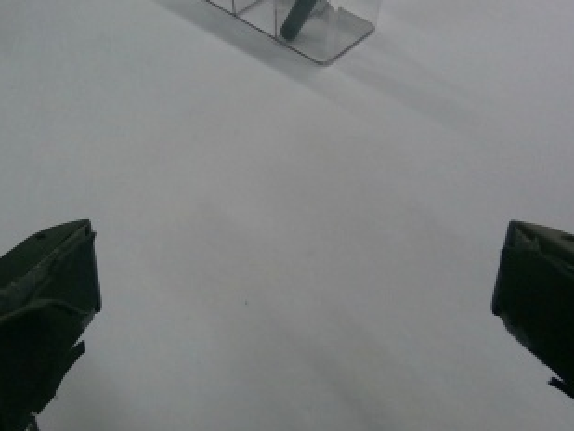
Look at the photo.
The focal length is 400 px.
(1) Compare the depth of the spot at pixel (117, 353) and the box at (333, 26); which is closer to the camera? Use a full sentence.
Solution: Between the spot at pixel (117, 353) and the box at (333, 26), the lens is nearest to the spot at pixel (117, 353).
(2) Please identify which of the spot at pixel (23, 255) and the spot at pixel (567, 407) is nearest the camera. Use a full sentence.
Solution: Of the two, the spot at pixel (23, 255) and the spot at pixel (567, 407), the one nearest the camera is the spot at pixel (23, 255).
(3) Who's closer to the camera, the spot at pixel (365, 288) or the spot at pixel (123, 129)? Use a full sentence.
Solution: Between the spot at pixel (123, 129) and the spot at pixel (365, 288), the nearer to the camera turns out to be the spot at pixel (365, 288).
